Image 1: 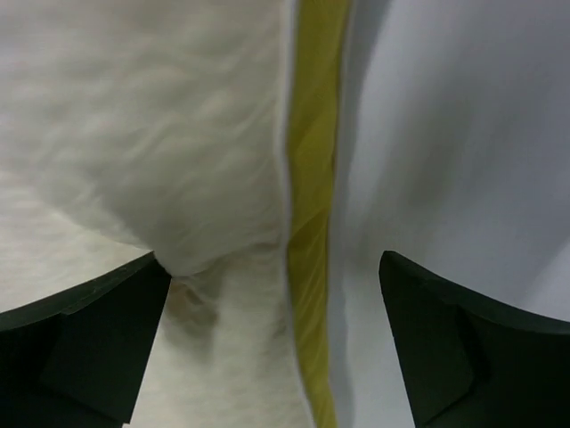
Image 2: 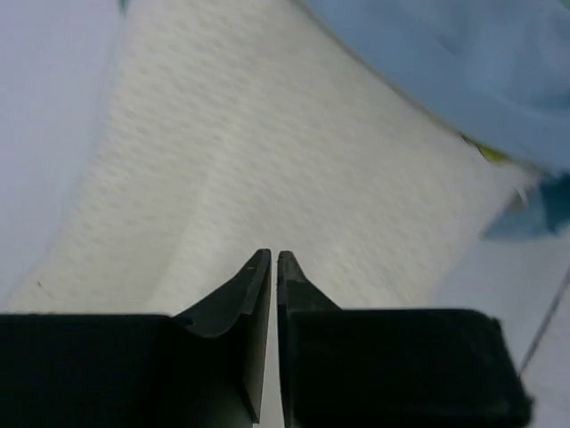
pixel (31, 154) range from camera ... 0.346 metres
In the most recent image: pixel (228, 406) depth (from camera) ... 0.075 metres
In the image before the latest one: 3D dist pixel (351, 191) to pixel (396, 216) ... 0.024 metres
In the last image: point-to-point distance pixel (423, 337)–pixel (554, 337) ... 0.449 metres
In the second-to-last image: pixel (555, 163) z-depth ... 0.121 metres
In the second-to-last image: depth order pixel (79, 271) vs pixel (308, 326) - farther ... Pixel (308, 326)
